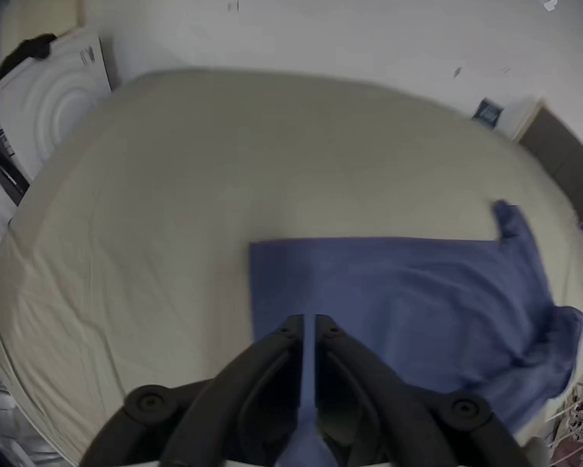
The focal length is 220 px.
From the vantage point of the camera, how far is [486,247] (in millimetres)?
265

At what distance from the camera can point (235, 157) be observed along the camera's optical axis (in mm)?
349

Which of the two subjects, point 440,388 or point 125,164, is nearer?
point 440,388

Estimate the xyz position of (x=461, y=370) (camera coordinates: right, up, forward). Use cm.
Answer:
(20.6, -17.5, 18.0)

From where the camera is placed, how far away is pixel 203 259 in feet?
0.822

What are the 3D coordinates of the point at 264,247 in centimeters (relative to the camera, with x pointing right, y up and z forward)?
(-3.2, -1.7, 26.2)

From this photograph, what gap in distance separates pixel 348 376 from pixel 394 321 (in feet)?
0.613

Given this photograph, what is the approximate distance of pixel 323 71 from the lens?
718mm

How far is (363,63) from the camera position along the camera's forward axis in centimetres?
67.1

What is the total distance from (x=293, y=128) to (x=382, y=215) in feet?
0.832

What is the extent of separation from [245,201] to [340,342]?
0.253 m

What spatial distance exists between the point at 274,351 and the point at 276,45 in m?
0.961

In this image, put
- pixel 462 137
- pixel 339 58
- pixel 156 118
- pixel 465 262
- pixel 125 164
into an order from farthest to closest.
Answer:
1. pixel 339 58
2. pixel 462 137
3. pixel 156 118
4. pixel 125 164
5. pixel 465 262

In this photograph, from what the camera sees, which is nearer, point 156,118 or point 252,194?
point 252,194

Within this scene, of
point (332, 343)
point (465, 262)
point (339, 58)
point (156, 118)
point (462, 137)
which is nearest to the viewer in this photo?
point (332, 343)

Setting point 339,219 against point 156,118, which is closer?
point 339,219

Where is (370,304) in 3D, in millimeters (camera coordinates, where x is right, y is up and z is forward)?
(86, -79, 224)

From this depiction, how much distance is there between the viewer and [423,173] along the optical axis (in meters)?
0.373

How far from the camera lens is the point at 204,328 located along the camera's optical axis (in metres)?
0.210

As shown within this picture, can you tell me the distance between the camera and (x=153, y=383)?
17.1 centimetres

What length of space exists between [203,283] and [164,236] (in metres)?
0.090

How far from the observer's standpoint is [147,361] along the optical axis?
182 millimetres

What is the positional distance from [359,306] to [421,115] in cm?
66.0
